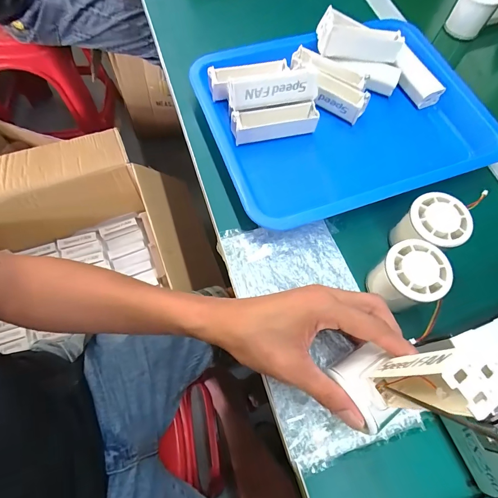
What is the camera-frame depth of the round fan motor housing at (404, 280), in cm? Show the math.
Edges: (441, 250), (389, 309)
Real size across the line of sight: about 7.5 cm
Size in pixels = sqrt((441 - 389)^2 + (309 - 250)^2) = 79 px
Focal length: about 330 px
Distance from the camera = focal length * real size / size in pixels = 330 * 7.5 / 79 = 31.3 cm
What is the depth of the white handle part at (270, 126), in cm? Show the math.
Edges: (230, 129), (319, 117)
Real size across the line of sight: about 10.6 cm
Size in pixels = sqrt((319 - 230)^2 + (129 - 117)^2) = 90 px
Distance from the camera = focal length * real size / size in pixels = 330 * 10.6 / 90 = 38.9 cm
